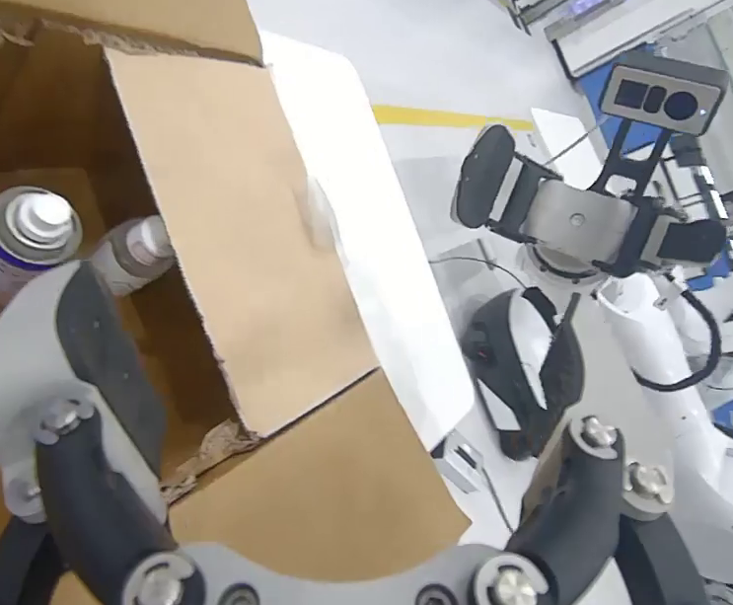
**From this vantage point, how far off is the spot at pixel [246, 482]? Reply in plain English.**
From the lens, the spot at pixel [246, 482] is about 8.8 inches away.

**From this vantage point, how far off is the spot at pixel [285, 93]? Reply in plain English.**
From the lens, the spot at pixel [285, 93] is about 23.3 inches away.

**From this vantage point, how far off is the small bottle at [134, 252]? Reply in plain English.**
From the lens, the small bottle at [134, 252] is about 10.7 inches away.

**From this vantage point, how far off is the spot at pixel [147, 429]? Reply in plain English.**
From the lens, the spot at pixel [147, 429] is about 3.8 inches away.

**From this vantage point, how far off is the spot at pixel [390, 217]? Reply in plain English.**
From the lens, the spot at pixel [390, 217] is about 28.2 inches away.

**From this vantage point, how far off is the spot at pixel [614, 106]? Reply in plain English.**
From the lens, the spot at pixel [614, 106] is about 11.8 inches away.

